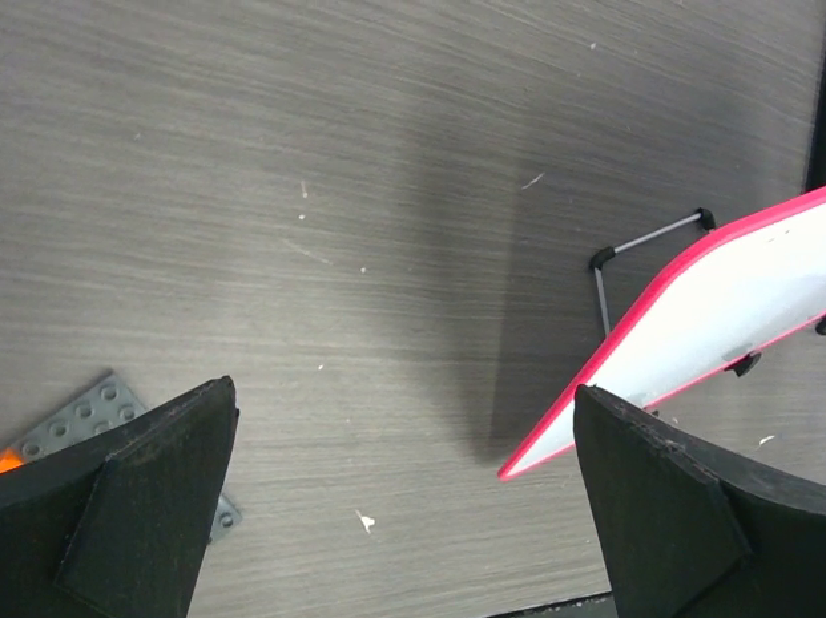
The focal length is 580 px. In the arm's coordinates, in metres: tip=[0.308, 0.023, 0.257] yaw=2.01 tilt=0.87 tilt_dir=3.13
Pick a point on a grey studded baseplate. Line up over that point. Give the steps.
Grey studded baseplate: pixel (108, 406)
Spot straight below the gripper: (232, 312)
Offset right in the picture ≈ -0.073 m
Offset up in the picture ≈ -0.051 m
Picture right, in the arm's axes = (cos(yaw), sin(yaw)) = (cos(2.01), sin(2.01)) = (-0.425, 0.905)
Picture up, in the arm's axes = (-sin(yaw), cos(yaw)) = (-0.905, -0.425)
Move = offset right × picture right + offset up × picture up = -0.073 × (-0.425, 0.905) + (-0.051) × (-0.905, -0.425) = (0.077, -0.044) m
New position = tip + move = (0.308, 0.023) + (0.077, -0.044) = (0.385, -0.021) m
Distance to move = √(0.077² + (-0.044)²) = 0.089 m
Already lined up (within 0.02 m)? 0.089 ≥ 0.02, so no
